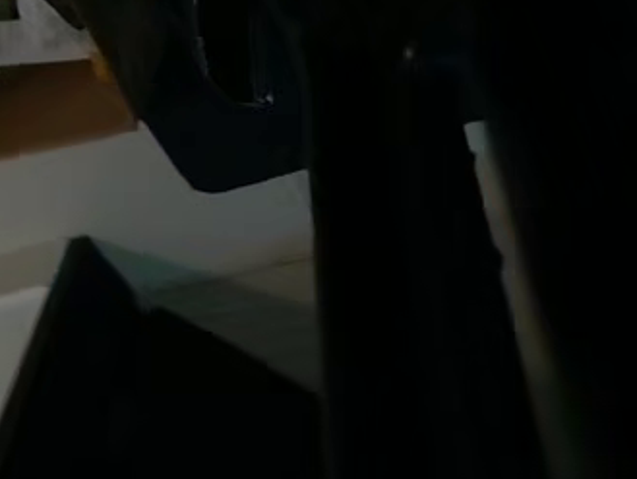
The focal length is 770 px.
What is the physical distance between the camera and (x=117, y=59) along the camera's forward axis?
25.82 inches

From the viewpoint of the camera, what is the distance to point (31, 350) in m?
0.952

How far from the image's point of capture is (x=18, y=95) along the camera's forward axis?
786 millimetres

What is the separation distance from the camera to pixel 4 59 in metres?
0.732

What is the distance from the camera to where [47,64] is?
802 mm

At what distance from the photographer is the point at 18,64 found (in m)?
0.818

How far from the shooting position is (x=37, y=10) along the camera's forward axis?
2.280 ft
